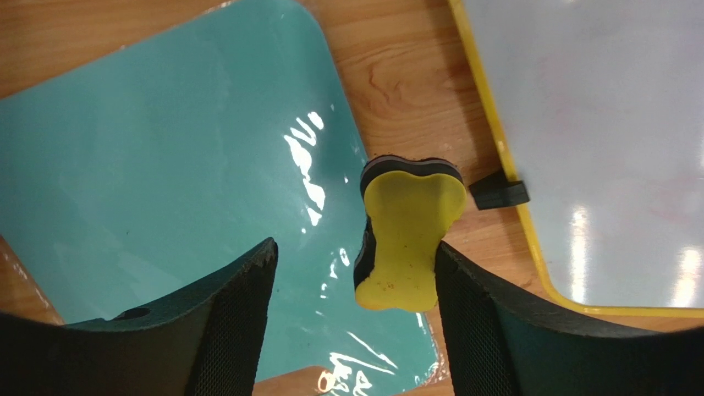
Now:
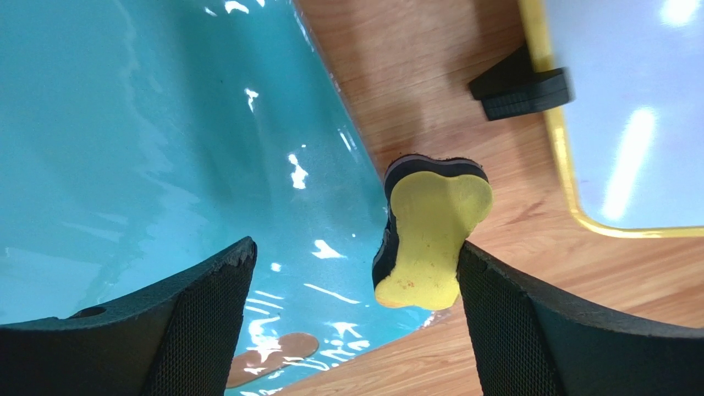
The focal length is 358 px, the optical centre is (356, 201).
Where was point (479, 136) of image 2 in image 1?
[478, 223]
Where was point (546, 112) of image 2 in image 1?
[516, 207]
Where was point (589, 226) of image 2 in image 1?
[559, 300]
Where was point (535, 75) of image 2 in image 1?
[507, 183]
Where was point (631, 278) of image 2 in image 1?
hidden
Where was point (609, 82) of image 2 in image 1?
[554, 192]
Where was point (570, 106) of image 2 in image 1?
[532, 206]
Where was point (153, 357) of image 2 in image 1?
on the gripper
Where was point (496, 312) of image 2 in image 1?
on the gripper
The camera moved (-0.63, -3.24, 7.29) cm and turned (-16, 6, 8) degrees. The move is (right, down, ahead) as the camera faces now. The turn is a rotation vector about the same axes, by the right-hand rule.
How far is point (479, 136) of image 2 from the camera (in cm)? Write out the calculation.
Match in image 1: (478, 223)
Lens distortion: small
Corrected for the turn = (478, 223) rotated by (16, -6, -8) degrees = (435, 108)
Shift in x = 435 - 479 = -44 px
Pixels from centre = 435 - 356 = 79 px
Depth = (focal length × move right - pixels from centre × move ahead) / shift = (358 × (-0.63) - 79 × 7.29) / (-44) = (-225.54 - 575.91) / (-44) = -801.45 / (-44) = 18.2 cm
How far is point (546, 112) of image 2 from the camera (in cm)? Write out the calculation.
Match in image 1: (516, 207)
Lens distortion: small
Corrected for the turn = (516, 207) rotated by (16, -6, -8) degrees = (471, 87)
Shift in x = 471 - 546 = -75 px
Pixels from centre = 471 - 356 = 115 px
Depth = (focal length × move right - pixels from centre × move ahead) / shift = (358 × (-0.63) - 115 × 7.29) / (-75) = (-225.54 - 838.35) / (-75) = -1063.89 / (-75) = 14.2 cm
